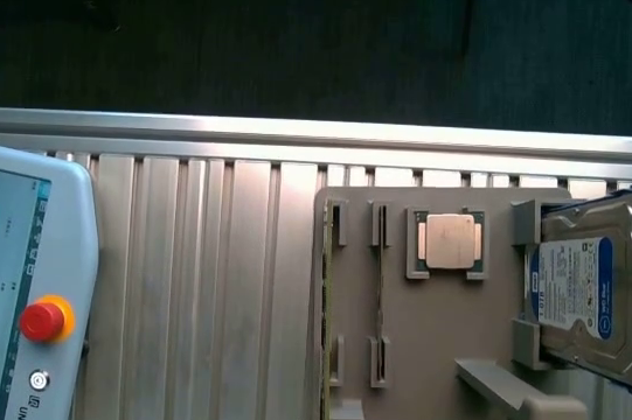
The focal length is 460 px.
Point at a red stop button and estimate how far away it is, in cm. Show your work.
Position in the image: (41, 321)
Edge pixels: (42, 302), (42, 341)
Size in the image = 341 - 302 = 39 px
True size ≈ 2.9 cm
Distance = focal length * true size / size in the image = 460 * 2.9 / 39 = 34.2 cm
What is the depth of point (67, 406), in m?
0.361
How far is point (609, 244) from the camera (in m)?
0.257
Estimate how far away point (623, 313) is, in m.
0.244
